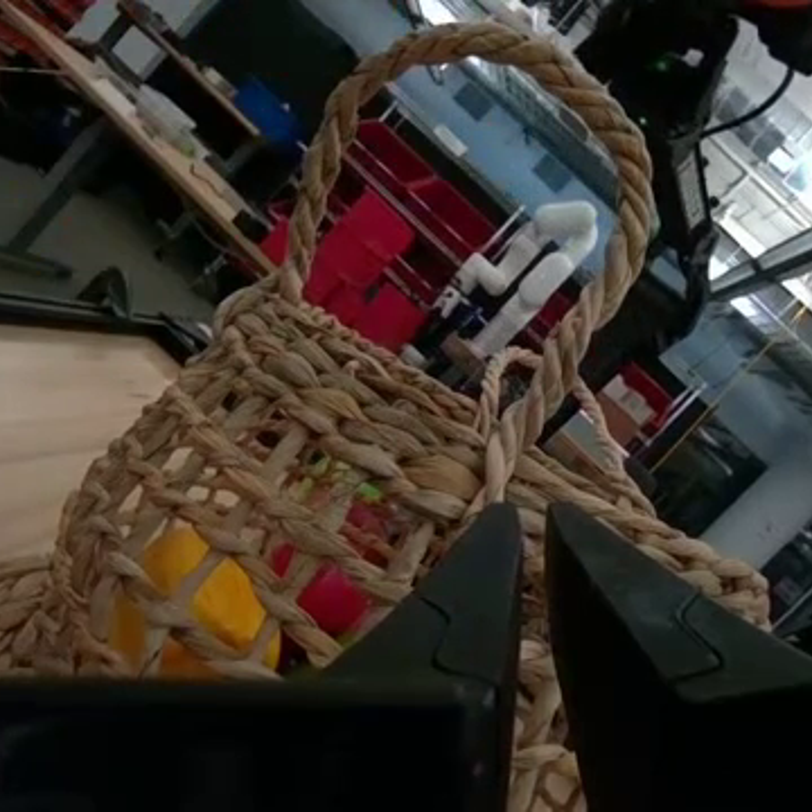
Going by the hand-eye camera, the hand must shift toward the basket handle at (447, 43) up.
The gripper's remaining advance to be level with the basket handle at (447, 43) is 0.134 m.
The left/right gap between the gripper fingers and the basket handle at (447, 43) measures 0.019 m to the left.
